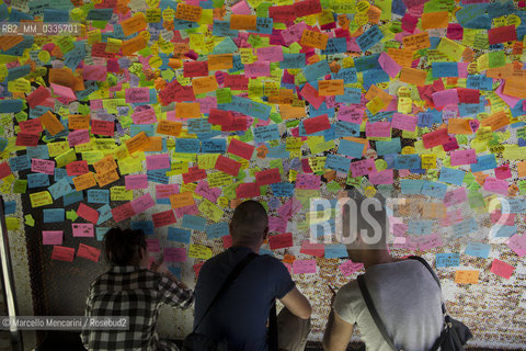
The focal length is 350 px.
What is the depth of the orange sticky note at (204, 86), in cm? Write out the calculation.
Edge pixels: (192, 86), (217, 82)
Real size ≈ 15.5 cm
Size in pixels = √((217 - 192)² + (86 - 82)²) = 25 px
Distance = focal length · real size / size in pixels = 350 · 15.5 / 25 = 217.0 cm
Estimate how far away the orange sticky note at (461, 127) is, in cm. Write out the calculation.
Edge pixels: (447, 126), (471, 126)
Real size ≈ 14.6 cm
Size in pixels = 471 - 447 = 24 px
Distance = focal length · real size / size in pixels = 350 · 14.6 / 24 = 212.9 cm
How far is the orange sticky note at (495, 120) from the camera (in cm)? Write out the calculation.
Edge pixels: (481, 126), (508, 114)
Real size ≈ 17.5 cm
Size in pixels = √((508 - 481)² + (126 - 114)²) = 30 px
Distance = focal length · real size / size in pixels = 350 · 17.5 / 30 = 204.2 cm
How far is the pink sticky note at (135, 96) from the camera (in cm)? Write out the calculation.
Edge pixels: (125, 95), (149, 95)
Real size ≈ 15.4 cm
Size in pixels = 149 - 125 = 24 px
Distance = focal length · real size / size in pixels = 350 · 15.4 / 24 = 224.6 cm
